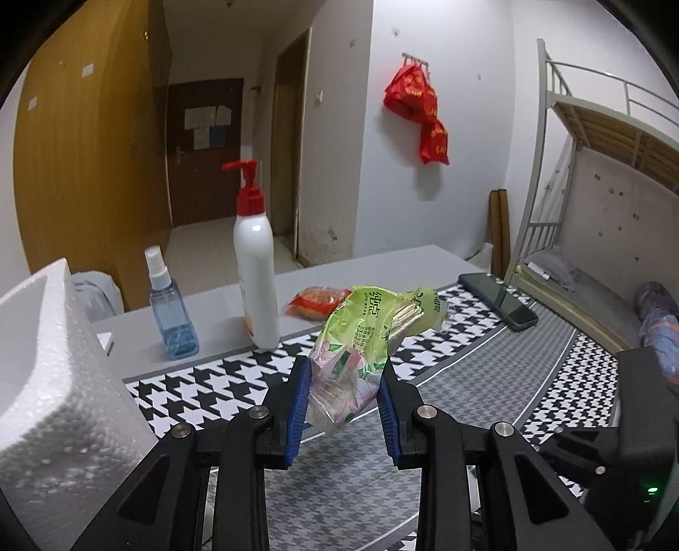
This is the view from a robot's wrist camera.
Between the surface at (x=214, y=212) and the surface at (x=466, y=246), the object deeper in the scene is the surface at (x=214, y=212).
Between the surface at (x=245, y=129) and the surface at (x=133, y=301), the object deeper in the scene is the surface at (x=245, y=129).
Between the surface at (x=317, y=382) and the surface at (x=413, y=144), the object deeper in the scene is the surface at (x=413, y=144).
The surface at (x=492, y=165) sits 1.70 meters from the camera.
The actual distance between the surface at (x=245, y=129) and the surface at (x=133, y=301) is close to 2.91 meters.
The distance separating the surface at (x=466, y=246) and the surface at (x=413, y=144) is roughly 1.06 meters.
